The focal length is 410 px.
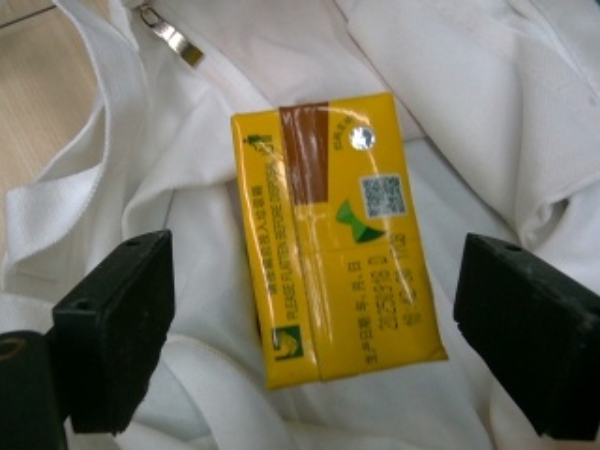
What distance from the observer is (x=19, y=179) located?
0.606 feet

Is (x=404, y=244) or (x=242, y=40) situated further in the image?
(x=242, y=40)

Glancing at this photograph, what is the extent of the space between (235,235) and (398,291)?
3.77 inches

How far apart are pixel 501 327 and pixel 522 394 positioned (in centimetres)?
1.3

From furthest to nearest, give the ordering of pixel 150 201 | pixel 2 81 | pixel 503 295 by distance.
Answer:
1. pixel 2 81
2. pixel 150 201
3. pixel 503 295

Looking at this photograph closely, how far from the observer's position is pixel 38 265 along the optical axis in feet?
0.462

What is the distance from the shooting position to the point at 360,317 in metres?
0.089

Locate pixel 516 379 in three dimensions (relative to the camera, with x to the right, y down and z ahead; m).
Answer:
(0.041, 0.029, 0.079)

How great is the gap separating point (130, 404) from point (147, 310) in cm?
1.8

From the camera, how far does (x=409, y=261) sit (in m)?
0.092

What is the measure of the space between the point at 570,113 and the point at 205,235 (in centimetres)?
15.8

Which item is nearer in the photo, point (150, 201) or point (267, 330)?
point (267, 330)

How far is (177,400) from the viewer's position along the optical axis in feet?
0.511

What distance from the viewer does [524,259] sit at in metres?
0.084

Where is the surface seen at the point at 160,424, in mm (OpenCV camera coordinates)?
(-54, 76, 152)

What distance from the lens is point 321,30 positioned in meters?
0.211

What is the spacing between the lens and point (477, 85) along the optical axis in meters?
0.193

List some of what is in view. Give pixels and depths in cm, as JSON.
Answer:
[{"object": "yellow drink carton", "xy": [334, 244], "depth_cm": 9.1}, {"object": "white cloth bag", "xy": [535, 141], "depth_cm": 17.2}]
